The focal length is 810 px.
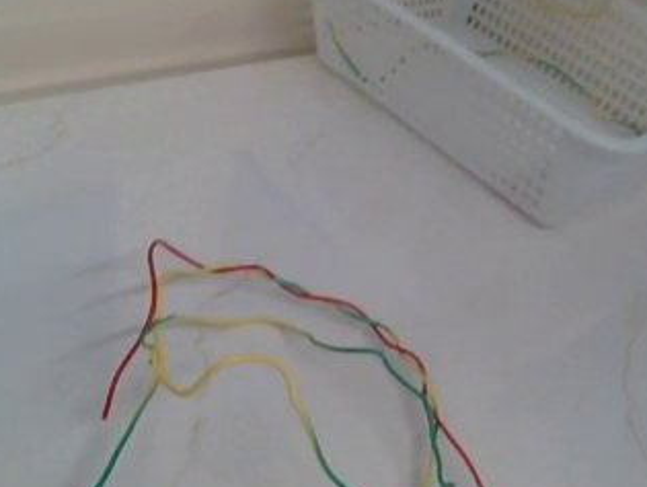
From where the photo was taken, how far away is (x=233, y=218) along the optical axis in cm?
53.8

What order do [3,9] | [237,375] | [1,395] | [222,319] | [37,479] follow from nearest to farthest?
[37,479]
[1,395]
[237,375]
[222,319]
[3,9]

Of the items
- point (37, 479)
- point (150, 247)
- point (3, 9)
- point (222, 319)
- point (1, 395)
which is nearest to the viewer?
point (37, 479)

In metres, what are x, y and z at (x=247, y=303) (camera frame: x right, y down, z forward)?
(-0.044, 0.035, 0.481)

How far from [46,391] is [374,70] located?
1.250 feet

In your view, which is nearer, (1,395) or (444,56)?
(1,395)

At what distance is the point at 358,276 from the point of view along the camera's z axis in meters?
0.519

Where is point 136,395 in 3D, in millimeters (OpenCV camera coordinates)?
(-94, 77, 413)

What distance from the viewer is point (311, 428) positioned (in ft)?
1.371

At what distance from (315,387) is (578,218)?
0.292m

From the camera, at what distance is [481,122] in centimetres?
58.8

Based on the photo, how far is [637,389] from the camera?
48.8 cm

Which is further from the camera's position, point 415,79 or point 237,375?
point 415,79

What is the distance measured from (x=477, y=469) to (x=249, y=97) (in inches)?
14.45

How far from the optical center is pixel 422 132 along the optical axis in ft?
2.161

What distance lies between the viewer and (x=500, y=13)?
80.6 cm

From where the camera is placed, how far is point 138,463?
0.383 metres

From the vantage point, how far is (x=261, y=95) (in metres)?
0.668

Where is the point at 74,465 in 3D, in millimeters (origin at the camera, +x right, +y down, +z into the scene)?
(-114, 102, 376)

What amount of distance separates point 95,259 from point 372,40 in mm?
290

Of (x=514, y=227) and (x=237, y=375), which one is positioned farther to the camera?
(x=514, y=227)

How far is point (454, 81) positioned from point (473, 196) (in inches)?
3.52

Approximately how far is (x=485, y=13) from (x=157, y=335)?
0.531 metres
